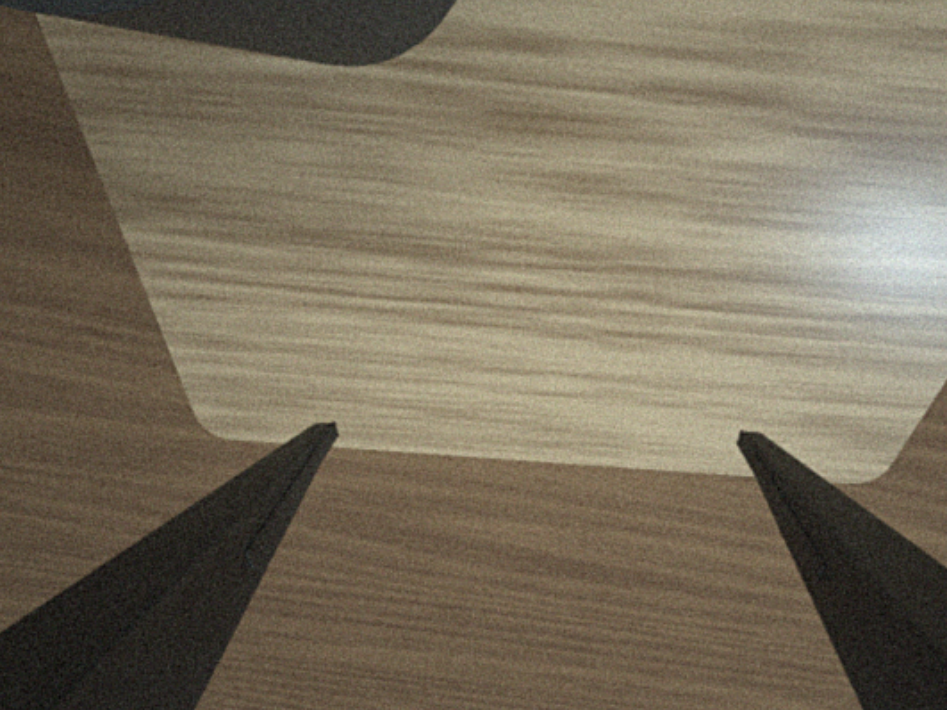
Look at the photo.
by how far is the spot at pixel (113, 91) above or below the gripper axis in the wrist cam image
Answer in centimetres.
6.8 up
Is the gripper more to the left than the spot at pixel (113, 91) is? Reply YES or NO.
NO.
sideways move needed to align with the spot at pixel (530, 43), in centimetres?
0.3 to the left
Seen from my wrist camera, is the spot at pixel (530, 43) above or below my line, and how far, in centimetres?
8.0 up
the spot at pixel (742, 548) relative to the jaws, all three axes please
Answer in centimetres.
11.2 to the right, then 15.0 down, then 8.2 forward
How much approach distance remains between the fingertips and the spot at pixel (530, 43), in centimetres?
7.8
